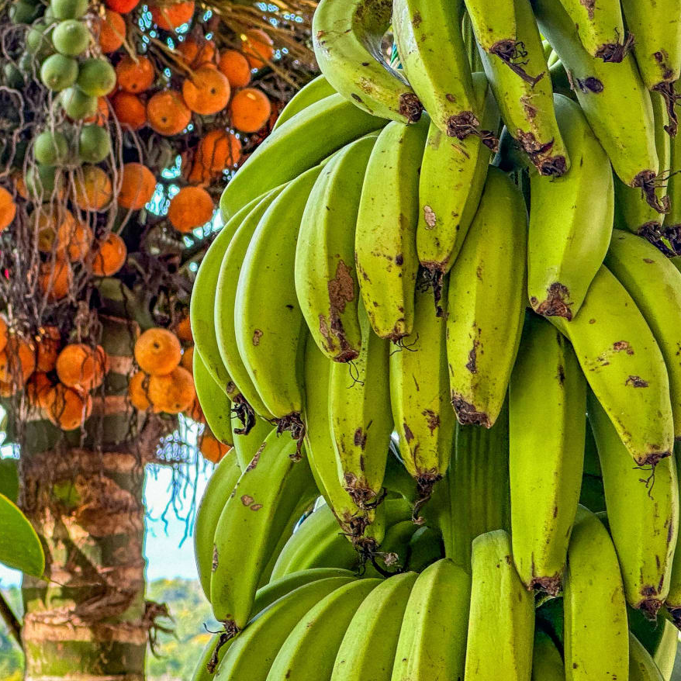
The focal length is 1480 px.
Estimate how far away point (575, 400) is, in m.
0.84
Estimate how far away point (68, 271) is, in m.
1.29
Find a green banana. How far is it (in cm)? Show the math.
Position in the image: (544, 454)
Opposite edges: (542, 591), (548, 323)
Apparent size = sqrt((548 - 542)^2 + (591 - 323)^2) = 268 px
Physical size ≈ 14.9 cm
Distance = focal length * physical size / apparent size = 1480 * 14.9 / 268 = 82.3 cm
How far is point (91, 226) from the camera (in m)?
1.32
